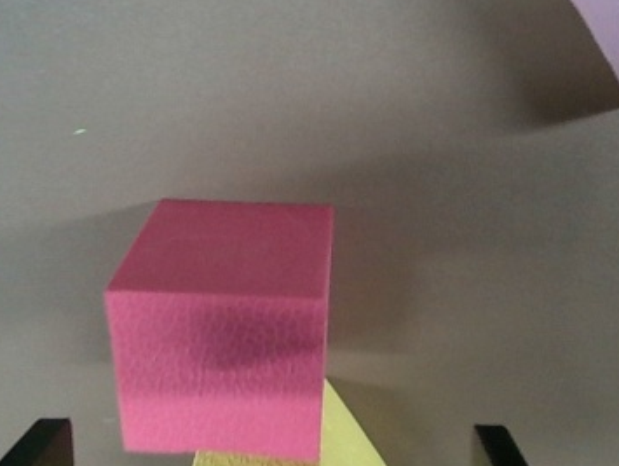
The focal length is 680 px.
Prompt: How far apart, point to point, are the spot at <217, 301> and the pinkish-red block located at <222, 325>?
Response: 0.8cm

Prompt: I'm trying to tell which is farther from the camera, the spot at <562, 267> or the spot at <461, 41>.
A) the spot at <461, 41> B) the spot at <562, 267>
Response: B) the spot at <562, 267>

Prompt: camera to the pinkish-red block located at <222, 325> distance pls
A) 18.7cm B) 6.5cm C) 11.1cm
Response: A) 18.7cm

Prompt: How far away does the spot at <164, 32> sit from the point where this was shot?
A) 38.7cm B) 20.8cm
Response: B) 20.8cm

Prompt: 50cm: is the spot at <344, 322> farther than that from the camera?
A) Yes B) No
Response: B) No

Prompt: For this image, is the spot at <34, 402> less than 40cm away from the camera?
A) Yes B) No
Response: A) Yes

